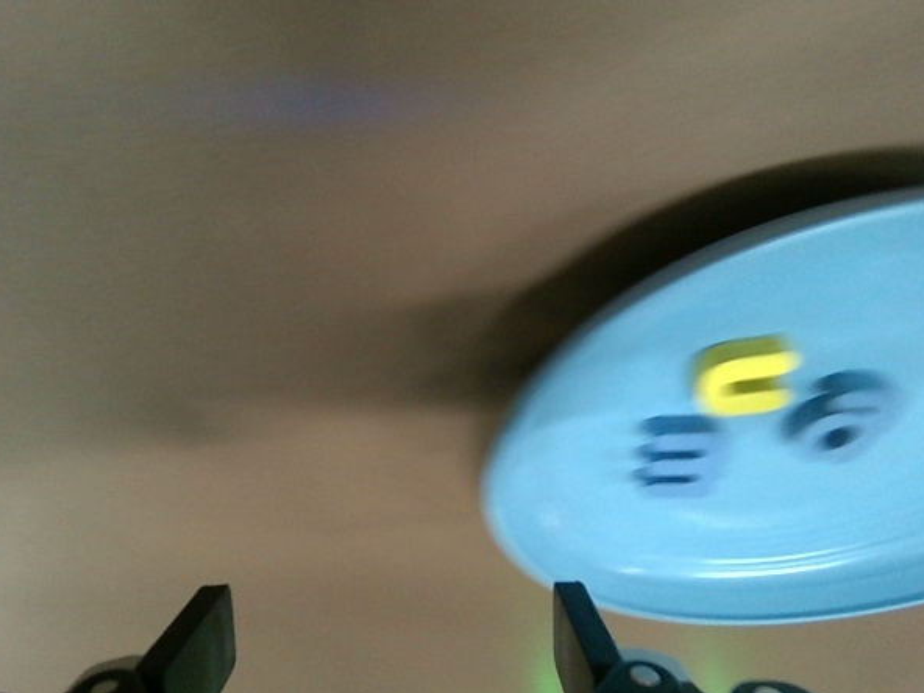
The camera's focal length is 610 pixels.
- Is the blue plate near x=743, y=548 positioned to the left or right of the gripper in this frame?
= right
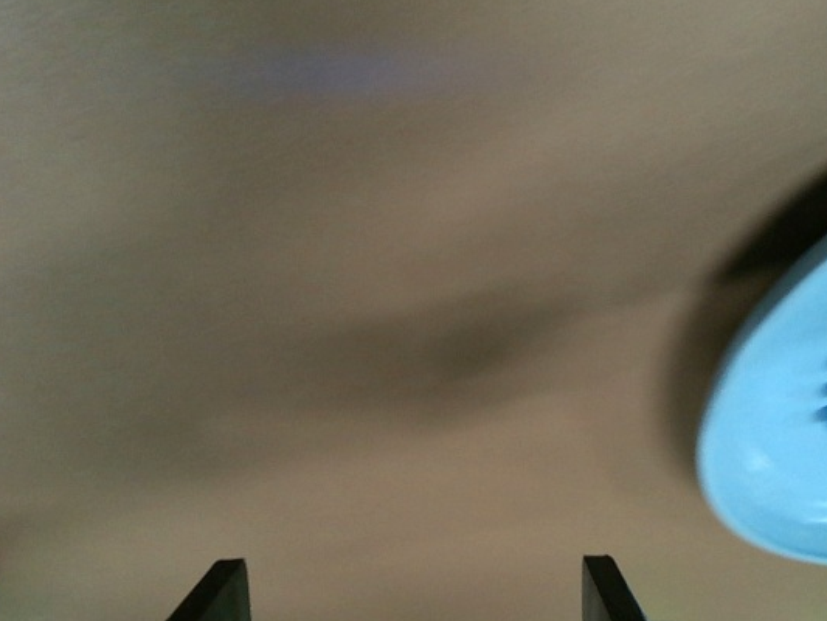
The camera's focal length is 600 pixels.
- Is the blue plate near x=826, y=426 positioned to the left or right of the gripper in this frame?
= right
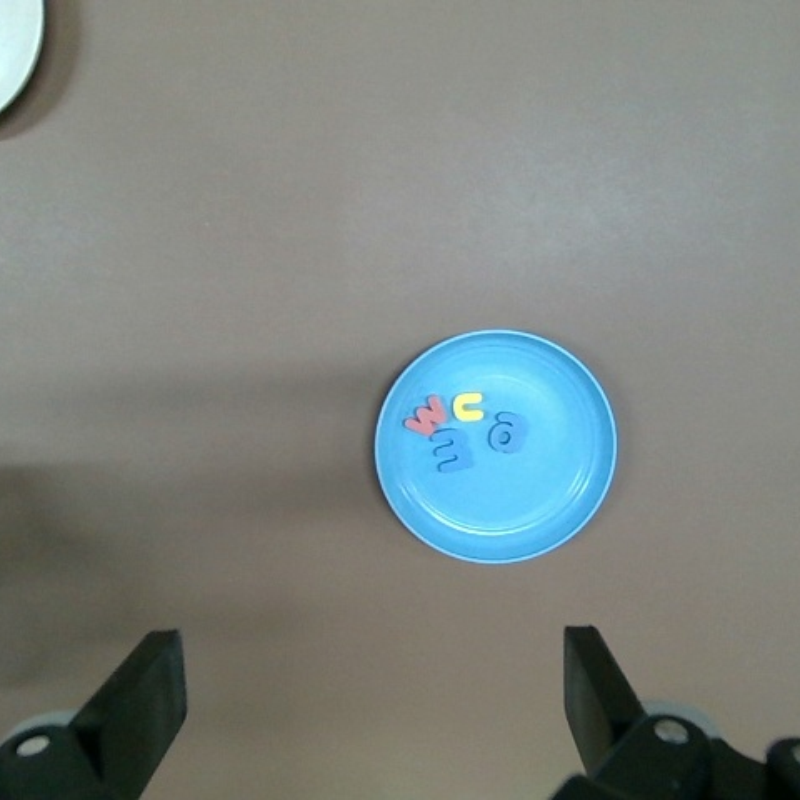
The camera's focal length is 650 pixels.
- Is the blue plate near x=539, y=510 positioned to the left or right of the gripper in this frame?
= right
